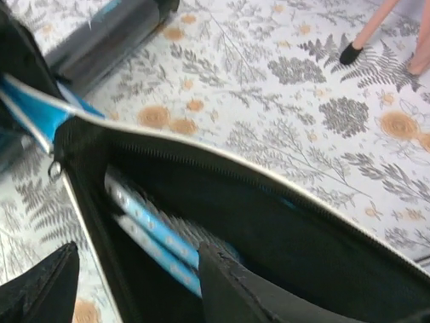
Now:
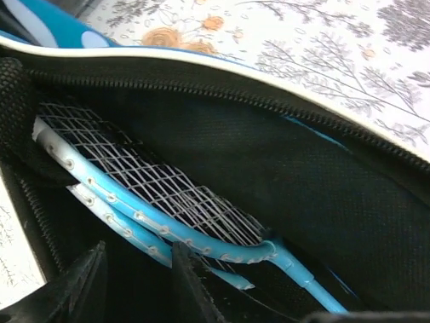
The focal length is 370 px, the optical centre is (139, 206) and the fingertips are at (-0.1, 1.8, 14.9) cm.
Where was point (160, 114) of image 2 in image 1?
[174, 177]
